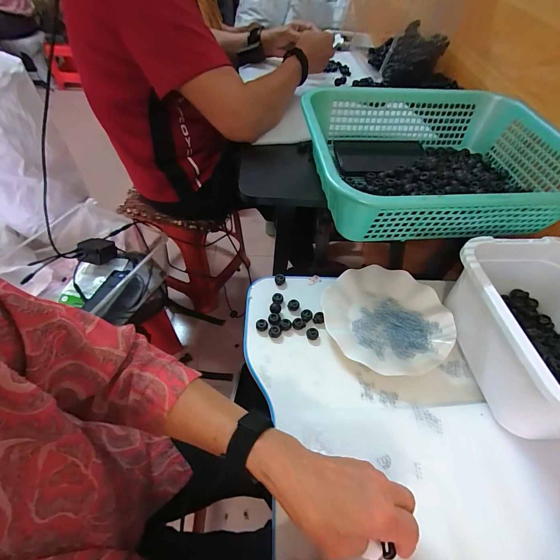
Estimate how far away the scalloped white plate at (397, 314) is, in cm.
45.3
